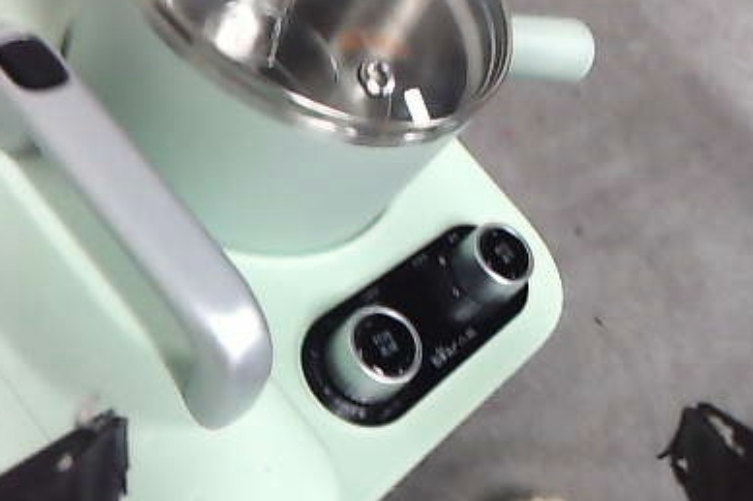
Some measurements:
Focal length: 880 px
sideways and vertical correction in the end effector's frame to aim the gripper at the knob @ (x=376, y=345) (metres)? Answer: 0.012 to the left, 0.087 down
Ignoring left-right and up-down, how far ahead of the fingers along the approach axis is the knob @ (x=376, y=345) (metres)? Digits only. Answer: 0.189
